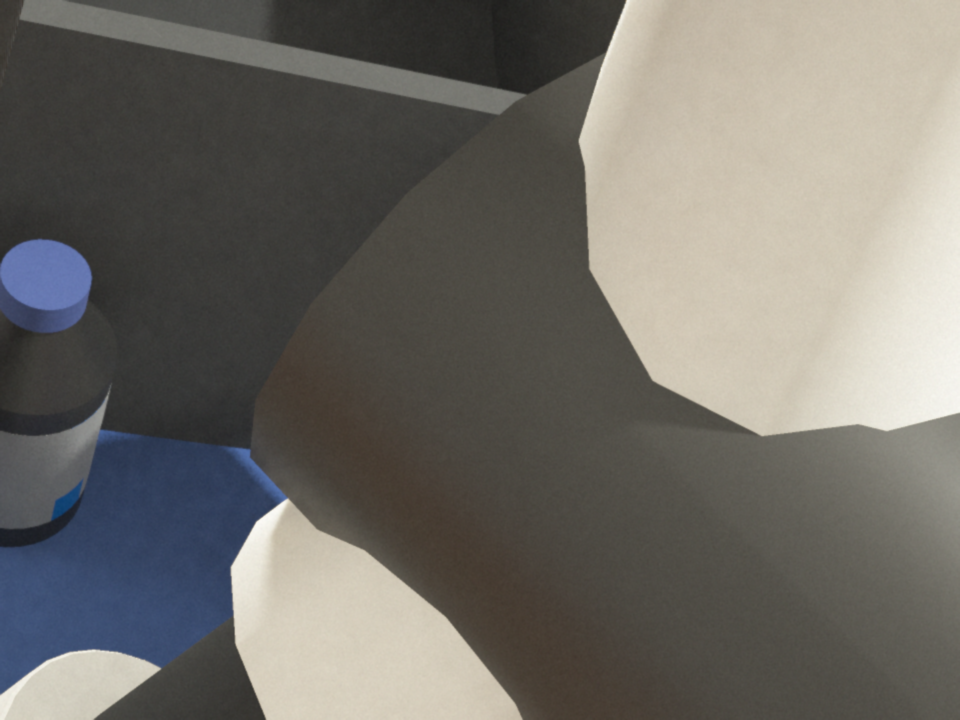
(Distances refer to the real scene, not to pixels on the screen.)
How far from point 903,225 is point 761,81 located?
1.06 inches

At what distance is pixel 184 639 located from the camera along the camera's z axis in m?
0.65

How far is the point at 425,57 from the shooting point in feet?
2.89

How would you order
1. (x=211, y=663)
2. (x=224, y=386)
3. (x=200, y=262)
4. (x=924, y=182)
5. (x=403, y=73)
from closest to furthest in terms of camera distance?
(x=924, y=182) → (x=211, y=663) → (x=403, y=73) → (x=200, y=262) → (x=224, y=386)

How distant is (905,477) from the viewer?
23.1 cm

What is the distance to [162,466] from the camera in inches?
27.09

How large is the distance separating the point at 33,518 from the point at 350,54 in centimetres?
33.7

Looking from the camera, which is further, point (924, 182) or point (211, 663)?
point (211, 663)

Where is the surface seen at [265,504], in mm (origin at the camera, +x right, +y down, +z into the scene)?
(-90, 61, 693)

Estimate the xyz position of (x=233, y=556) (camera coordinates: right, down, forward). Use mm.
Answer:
(-101, 80, 674)

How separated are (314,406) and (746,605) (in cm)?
7.4

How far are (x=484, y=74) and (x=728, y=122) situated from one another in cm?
67.8

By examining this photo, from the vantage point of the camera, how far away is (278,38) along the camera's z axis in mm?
854

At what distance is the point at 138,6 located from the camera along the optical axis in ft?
2.74

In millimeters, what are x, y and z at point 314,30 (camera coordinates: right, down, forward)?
(-87, -173, 867)

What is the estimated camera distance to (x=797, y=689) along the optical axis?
0.743ft

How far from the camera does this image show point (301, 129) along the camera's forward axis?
0.55 m

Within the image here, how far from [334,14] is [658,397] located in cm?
67.8

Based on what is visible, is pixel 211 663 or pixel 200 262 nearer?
pixel 211 663

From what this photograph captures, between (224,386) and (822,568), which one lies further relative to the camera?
(224,386)

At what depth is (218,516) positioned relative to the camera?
68.3 centimetres

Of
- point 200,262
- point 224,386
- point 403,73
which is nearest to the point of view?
point 403,73

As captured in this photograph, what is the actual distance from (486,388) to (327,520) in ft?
0.15
